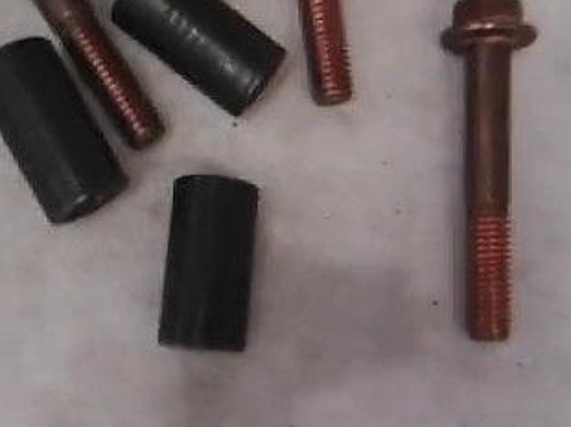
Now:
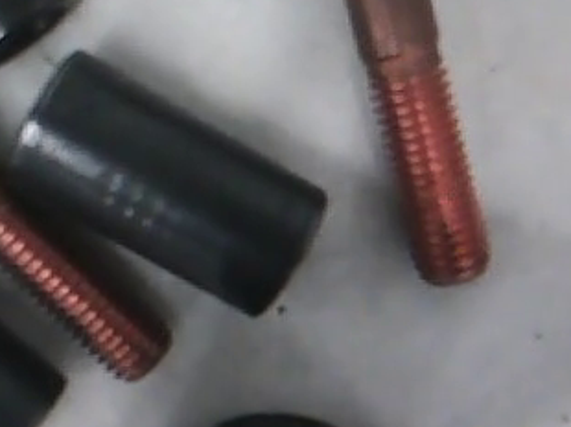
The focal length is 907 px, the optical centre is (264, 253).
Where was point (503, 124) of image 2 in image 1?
[373, 41]
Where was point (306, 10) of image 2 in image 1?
out of view
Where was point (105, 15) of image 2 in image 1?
out of view
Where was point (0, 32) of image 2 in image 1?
out of view
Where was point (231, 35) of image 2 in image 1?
out of view
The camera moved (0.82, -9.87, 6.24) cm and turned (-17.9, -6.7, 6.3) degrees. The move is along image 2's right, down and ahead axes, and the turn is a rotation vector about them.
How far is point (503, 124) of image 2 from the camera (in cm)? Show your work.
Match in image 1: (373, 41)
Lens distortion: small
With the camera's turn undone = (373, 41) rotated by (17.9, 6.7, -6.3) degrees = (461, -322)
Shift in y = -322 - 124 = -446 px
Pixels from centre = -322 - 253 = -575 px
Depth = (focal length * move down - pixels from centre * move ahead) / shift = (907 * (-9.87) - (-575) * 6.24) / (-446) = (-8952.09 - (-3588)) / (-446) = -5364.09 / (-446) = 12.0 cm
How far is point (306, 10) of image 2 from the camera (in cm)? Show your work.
Match in image 1: out of view, so can't triangulate
Depth by eye ≈ 11.6 cm
